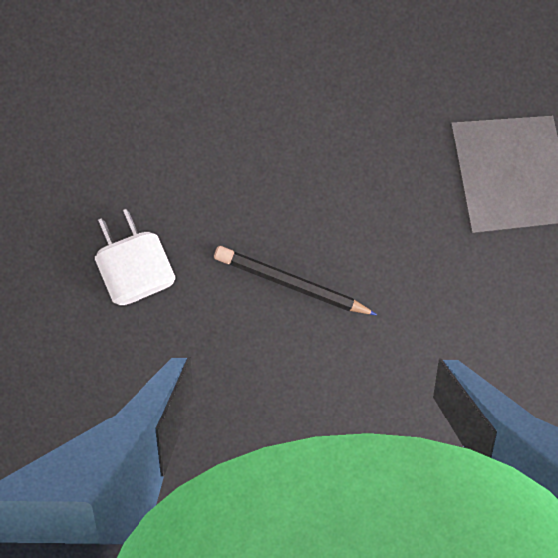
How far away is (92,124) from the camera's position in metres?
0.214

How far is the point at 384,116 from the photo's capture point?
23.5cm

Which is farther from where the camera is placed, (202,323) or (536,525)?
(202,323)

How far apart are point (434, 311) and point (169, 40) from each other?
0.216 m

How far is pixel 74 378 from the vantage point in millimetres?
197

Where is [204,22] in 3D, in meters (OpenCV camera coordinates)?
(-0.043, -0.149, 0.229)

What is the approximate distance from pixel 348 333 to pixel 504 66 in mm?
198

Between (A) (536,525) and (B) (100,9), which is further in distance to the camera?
(B) (100,9)

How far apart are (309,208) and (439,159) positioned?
8.7 centimetres

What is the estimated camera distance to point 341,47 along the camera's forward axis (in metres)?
0.238

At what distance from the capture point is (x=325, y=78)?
0.767 feet

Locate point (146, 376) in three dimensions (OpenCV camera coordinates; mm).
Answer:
(-67, 50, 201)

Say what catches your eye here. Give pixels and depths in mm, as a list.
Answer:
- plug (134, 265): 187 mm
- pencil (289, 280): 209 mm
- tile (508, 171): 239 mm

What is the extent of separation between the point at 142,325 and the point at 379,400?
13.2 cm

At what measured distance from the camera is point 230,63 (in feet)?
0.747

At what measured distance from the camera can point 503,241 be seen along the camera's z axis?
0.235 m

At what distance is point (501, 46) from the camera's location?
0.251 m

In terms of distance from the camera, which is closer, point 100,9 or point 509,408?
point 509,408
